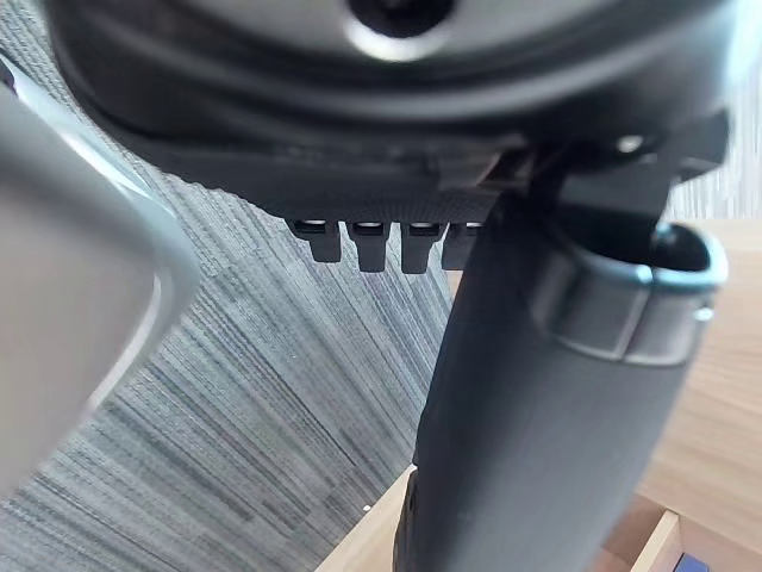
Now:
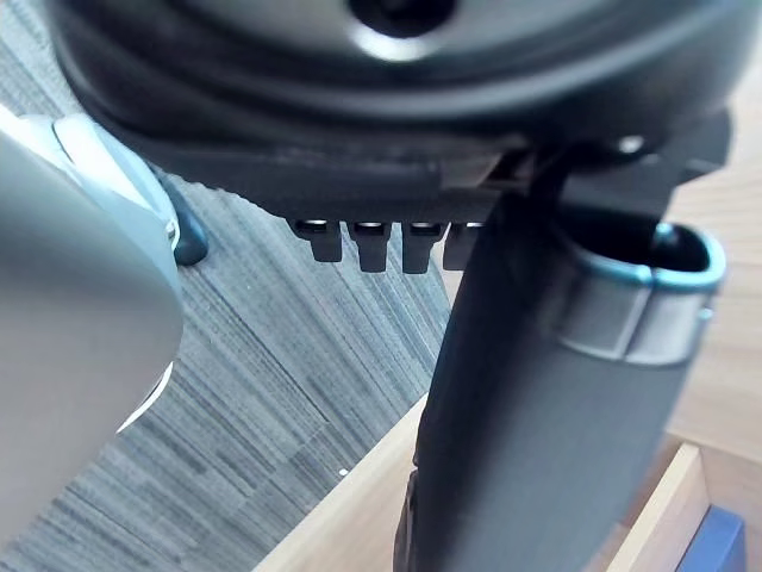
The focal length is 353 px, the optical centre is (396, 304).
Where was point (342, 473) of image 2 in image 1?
[365, 509]
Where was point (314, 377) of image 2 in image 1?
[346, 428]
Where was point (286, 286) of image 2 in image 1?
[325, 352]
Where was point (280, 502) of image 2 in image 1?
[313, 538]
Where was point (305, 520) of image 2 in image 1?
[333, 552]
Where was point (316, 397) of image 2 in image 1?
[346, 446]
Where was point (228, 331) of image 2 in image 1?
[275, 397]
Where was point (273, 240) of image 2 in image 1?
[316, 313]
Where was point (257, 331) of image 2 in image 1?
[299, 394]
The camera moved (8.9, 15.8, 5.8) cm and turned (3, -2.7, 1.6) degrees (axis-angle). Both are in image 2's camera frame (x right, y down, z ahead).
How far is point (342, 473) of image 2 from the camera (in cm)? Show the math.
Same point in image 1: (365, 509)
Lens distortion: small
Corrected for the turn = (365, 509) rotated by (-3, 2.7, -1.6) degrees = (387, 534)
Parallax in y = 534 - 473 = 61 px
Pixels from centre = 534 - 304 = 230 px
Depth = (focal length · move down - pixels from centre · move ahead) / parallax = (353 · 15.8 - 230 · 5.8) / 61 = (5577.4 - 1334) / 61 = 4243.4 / 61 = 69.6 cm
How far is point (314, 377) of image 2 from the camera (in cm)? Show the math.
Same point in image 1: (346, 428)
Lens distortion: small
Corrected for the turn = (346, 428) rotated by (-3, 2.7, -1.6) degrees = (366, 450)
Parallax in y = 450 - 377 = 73 px
Pixels from centre = 450 - 304 = 146 px
Depth = (focal length · move down - pixels from centre · move ahead) / parallax = (353 · 15.8 - 146 · 5.8) / 73 = (5577.4 - 846.8) / 73 = 4730.6 / 73 = 64.8 cm
